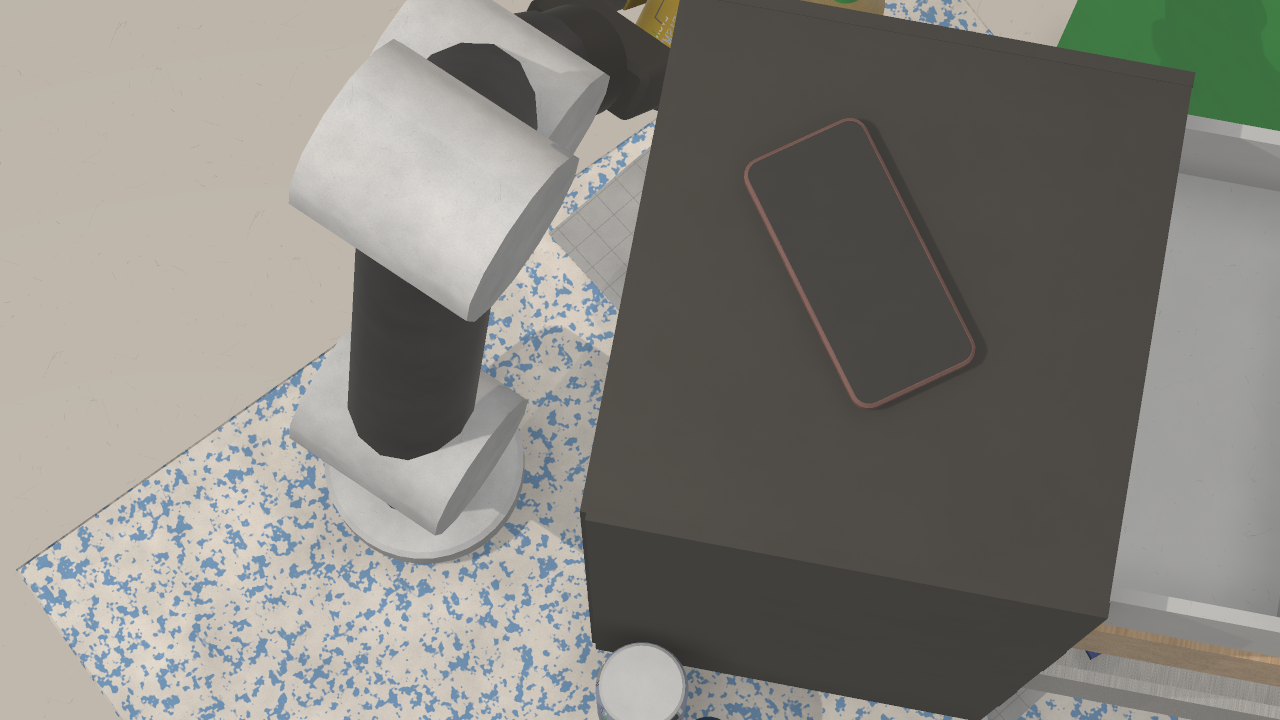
Q1. dist point x=371, y=533 to the jar @ x=641, y=684?
A1. About 0.8 ft

Q2. Compute the norm of the vector from the phone @ x=859, y=263 to point x=641, y=65.
A2. About 1.3 ft

Q3. Can you tell me which is farther away, the phone @ x=859, y=263 or the jar @ x=641, y=684?
A3. The jar

Q4. camera to point x=606, y=482 distance pls
A4. About 5.5 ft

Q5. what is distance of point x=698, y=668 to the camera
A5. About 7.4 ft

Q6. How far from the camera would you say point x=934, y=606 is?
A6. About 5.7 ft

Q7. Need the farther of point x=641, y=65 and point x=761, y=528 from the camera.
A7. Point x=641, y=65

Q8. Depth of point x=371, y=533 from the viewer?
A8. About 7.4 ft

